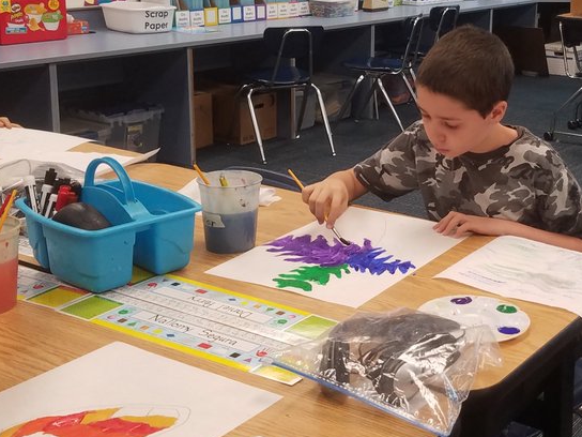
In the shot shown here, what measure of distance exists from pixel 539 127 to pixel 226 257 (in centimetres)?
454

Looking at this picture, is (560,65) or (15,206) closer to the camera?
(15,206)

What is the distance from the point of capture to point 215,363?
118cm

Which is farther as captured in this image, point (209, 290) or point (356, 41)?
point (356, 41)

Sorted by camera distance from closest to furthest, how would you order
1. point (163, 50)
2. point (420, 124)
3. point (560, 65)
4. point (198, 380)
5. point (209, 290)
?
point (198, 380) → point (209, 290) → point (420, 124) → point (163, 50) → point (560, 65)

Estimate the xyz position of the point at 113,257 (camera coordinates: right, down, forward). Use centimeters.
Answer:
(-26, 6, 140)

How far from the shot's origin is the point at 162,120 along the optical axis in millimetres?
4939

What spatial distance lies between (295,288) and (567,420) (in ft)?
1.54

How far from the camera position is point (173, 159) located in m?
5.01

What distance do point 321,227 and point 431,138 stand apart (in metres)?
0.26

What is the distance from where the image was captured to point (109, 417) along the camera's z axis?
1068 millimetres

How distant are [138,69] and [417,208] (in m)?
1.72

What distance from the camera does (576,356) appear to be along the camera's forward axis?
1313 millimetres

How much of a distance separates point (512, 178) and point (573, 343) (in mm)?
522

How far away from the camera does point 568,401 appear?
140cm

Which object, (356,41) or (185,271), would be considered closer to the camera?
(185,271)

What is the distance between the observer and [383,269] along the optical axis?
4.82 feet

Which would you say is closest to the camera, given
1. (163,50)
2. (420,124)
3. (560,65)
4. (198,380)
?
(198,380)

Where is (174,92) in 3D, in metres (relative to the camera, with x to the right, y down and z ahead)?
(-0.59, -0.65, 4.81)

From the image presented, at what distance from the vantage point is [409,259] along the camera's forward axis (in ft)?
4.93

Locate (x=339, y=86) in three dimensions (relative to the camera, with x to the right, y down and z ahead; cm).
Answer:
(32, -87, 600)

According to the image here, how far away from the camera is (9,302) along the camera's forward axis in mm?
1364

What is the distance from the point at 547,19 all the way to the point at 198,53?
3.49 metres
